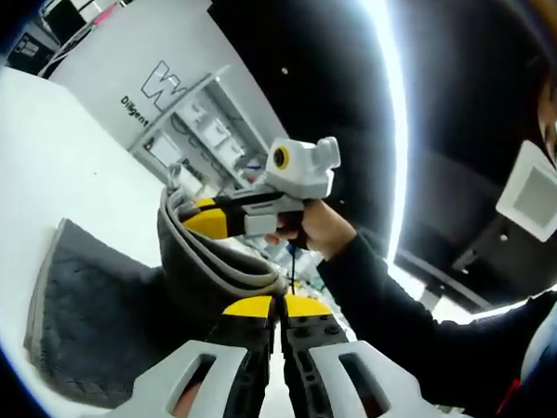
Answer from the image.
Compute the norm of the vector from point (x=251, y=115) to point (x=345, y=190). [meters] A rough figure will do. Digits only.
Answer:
2.51
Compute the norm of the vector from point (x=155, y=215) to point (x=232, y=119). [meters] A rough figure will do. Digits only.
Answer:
2.38
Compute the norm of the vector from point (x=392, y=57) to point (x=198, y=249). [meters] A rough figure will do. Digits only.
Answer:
1.86
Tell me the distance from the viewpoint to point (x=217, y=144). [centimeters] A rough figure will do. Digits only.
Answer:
216
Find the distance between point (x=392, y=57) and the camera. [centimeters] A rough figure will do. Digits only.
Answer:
105
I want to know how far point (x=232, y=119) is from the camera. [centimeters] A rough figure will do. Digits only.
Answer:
251
